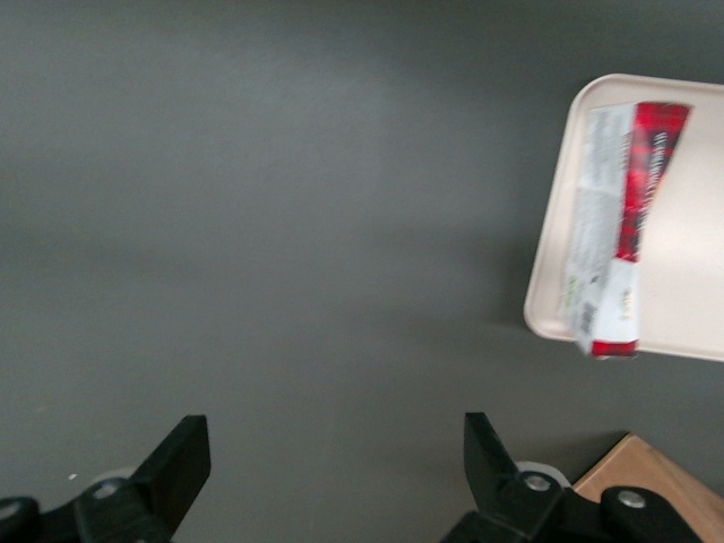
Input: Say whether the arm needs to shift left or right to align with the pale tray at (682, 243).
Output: right
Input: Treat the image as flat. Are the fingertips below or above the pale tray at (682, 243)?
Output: below
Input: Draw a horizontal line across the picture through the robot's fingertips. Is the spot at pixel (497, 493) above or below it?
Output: below
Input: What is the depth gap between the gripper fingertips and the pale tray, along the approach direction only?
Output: 11 in
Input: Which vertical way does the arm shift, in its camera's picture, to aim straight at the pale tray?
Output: up
